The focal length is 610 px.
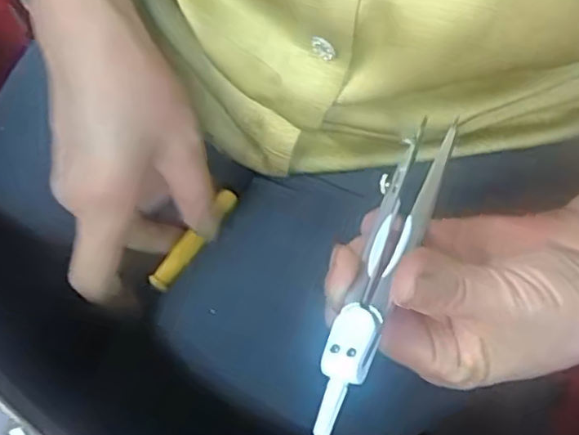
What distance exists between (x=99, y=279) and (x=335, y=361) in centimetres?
13.6

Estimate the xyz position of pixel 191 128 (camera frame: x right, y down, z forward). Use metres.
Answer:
(-0.047, -0.043, 0.295)

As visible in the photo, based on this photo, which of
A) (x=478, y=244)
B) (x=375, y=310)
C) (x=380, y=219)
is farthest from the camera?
(x=478, y=244)

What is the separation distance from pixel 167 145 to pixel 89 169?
3.7 centimetres

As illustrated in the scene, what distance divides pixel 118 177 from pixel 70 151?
0.090 feet

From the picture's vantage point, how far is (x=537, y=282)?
0.225 m

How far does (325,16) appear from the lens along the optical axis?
0.820 feet

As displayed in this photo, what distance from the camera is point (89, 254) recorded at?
0.933ft

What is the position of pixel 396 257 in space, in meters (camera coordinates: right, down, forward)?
(0.039, 0.014, 0.221)

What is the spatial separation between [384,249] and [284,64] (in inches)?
4.22

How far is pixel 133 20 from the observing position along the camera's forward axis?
28.2 cm

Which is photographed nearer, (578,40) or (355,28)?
(578,40)

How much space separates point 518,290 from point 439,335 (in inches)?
1.43

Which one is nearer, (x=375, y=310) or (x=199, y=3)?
(x=375, y=310)

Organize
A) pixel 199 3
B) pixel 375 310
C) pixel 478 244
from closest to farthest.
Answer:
pixel 375 310
pixel 478 244
pixel 199 3

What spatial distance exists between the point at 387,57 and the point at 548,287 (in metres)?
0.110

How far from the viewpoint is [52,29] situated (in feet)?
0.941

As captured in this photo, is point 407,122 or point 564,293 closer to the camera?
point 564,293

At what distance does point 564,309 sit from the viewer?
8.92 inches

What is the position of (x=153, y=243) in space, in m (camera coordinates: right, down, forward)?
(-0.077, 0.014, 0.350)

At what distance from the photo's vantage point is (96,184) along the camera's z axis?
0.274 metres

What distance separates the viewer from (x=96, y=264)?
28.6 centimetres

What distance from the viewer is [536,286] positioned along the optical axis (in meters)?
0.225
